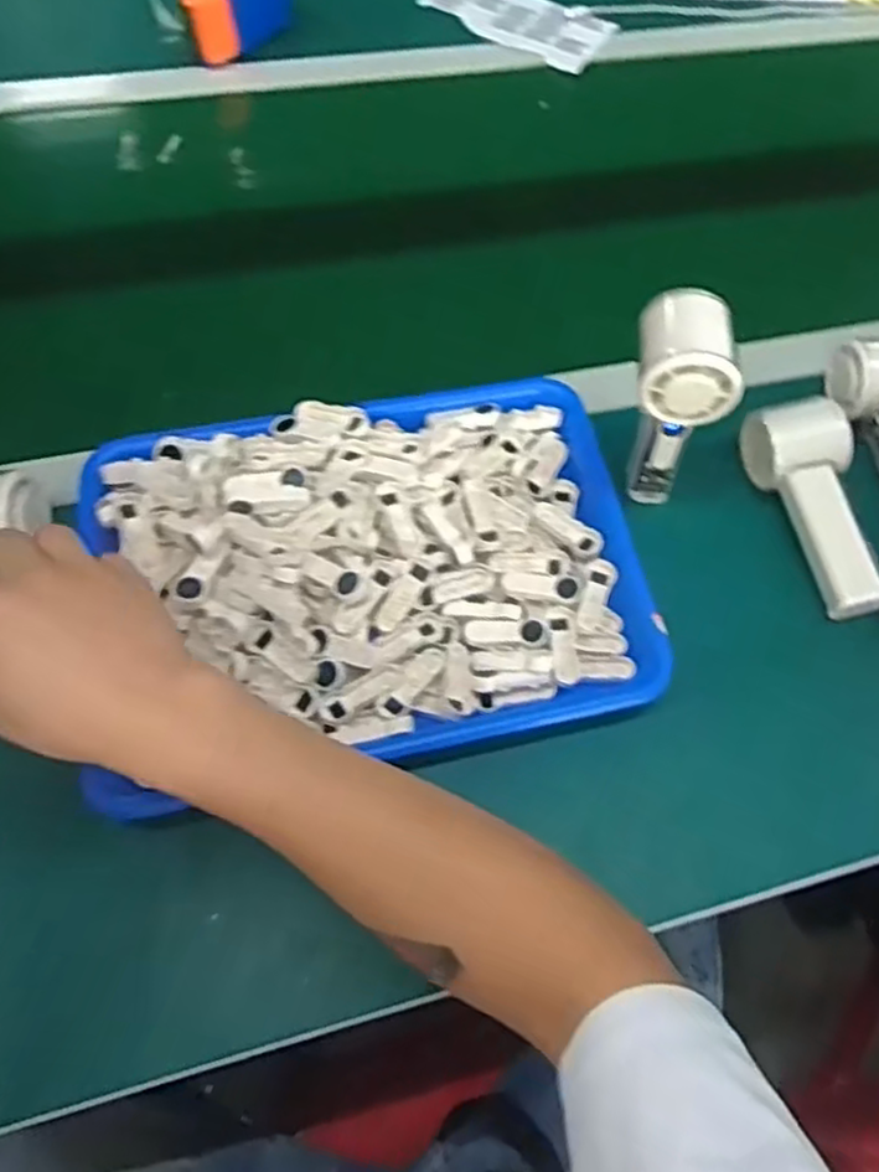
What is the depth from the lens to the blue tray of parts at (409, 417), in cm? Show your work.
Edges: (81, 772), (668, 639)
Actual span across the line of sight ≈ 37.7 cm
Apparent span = √((668 - 81)² + (772 - 639)²) = 602 px
Focal length ≈ 850 px
Depth = focal length · actual span / apparent span = 850 · 37.7 / 602 = 53.2 cm
